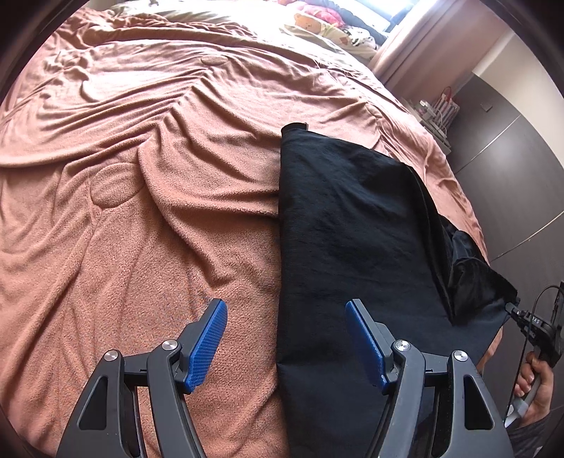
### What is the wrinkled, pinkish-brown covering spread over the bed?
A blanket

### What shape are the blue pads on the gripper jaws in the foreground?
They are roughly rectangular.

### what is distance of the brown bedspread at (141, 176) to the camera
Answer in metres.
0.163 m

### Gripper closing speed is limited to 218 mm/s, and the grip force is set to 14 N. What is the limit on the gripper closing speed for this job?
The gripper closing speed is limited to 218 mm/s.

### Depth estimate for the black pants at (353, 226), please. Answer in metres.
0.185 m

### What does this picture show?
A dark garment lies on a bed covered with a wrinkled terracotta blanket, while a hand at the right holds a gripper device near the cloth's edge and another gripper's jaws show in the foreground.

